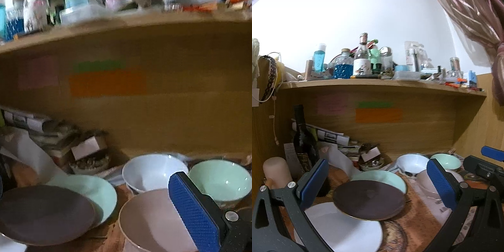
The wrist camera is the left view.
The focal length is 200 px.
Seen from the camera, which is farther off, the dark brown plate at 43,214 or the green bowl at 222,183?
the green bowl
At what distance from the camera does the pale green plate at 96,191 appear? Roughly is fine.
43 cm
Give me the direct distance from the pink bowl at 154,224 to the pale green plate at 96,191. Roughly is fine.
16 cm
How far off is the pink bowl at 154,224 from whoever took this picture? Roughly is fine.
33 cm
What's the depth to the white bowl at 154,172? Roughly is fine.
48 cm
